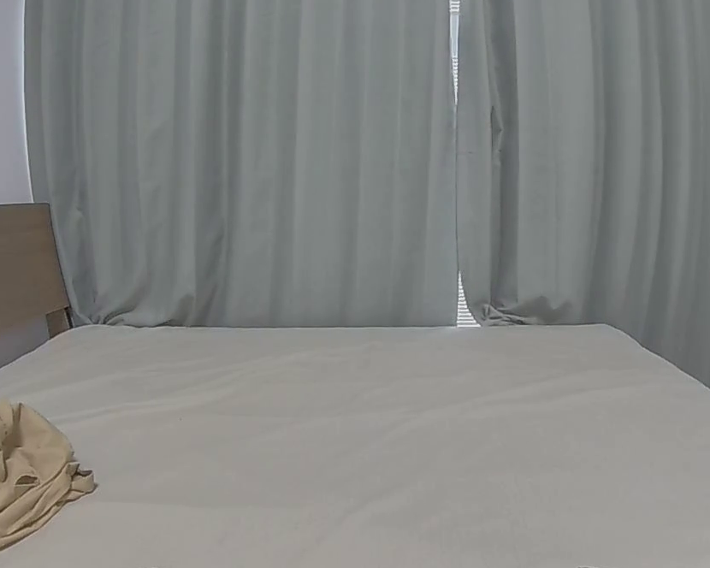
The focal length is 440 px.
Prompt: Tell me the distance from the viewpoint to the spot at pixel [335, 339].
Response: 132cm.

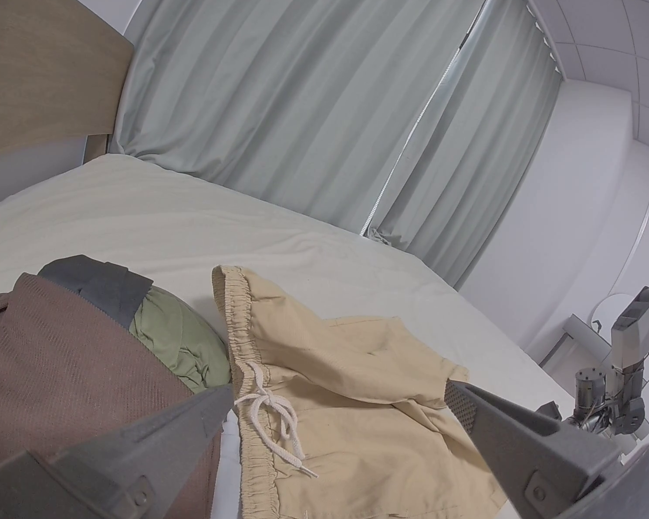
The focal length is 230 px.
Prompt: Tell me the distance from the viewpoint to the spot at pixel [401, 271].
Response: 105cm.

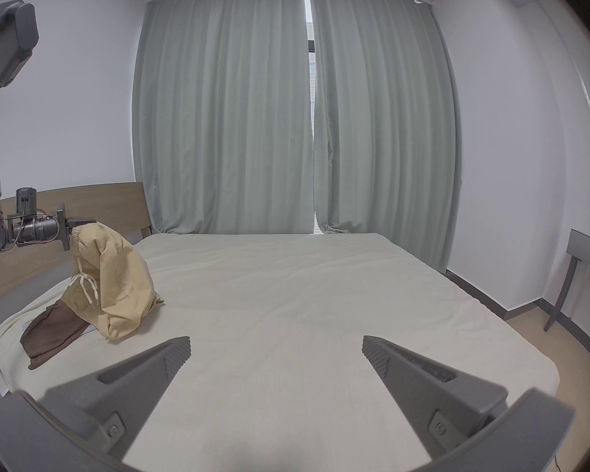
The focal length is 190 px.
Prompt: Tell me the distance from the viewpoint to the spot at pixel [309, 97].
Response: 122cm.

